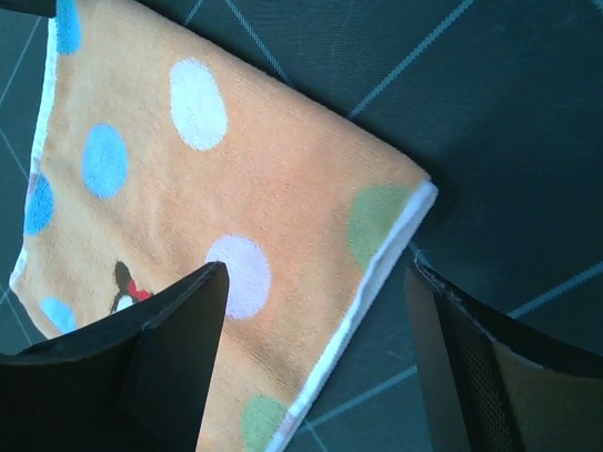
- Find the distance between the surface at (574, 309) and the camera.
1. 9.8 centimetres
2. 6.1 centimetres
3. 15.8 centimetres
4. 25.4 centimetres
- 3
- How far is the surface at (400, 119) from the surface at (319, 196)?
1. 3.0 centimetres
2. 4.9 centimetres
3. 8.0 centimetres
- 2
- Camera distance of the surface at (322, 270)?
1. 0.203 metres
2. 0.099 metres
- 1
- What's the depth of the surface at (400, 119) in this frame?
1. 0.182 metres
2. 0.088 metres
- 1
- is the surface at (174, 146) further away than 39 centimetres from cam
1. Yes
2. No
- 2
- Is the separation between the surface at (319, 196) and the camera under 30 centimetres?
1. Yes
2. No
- 1
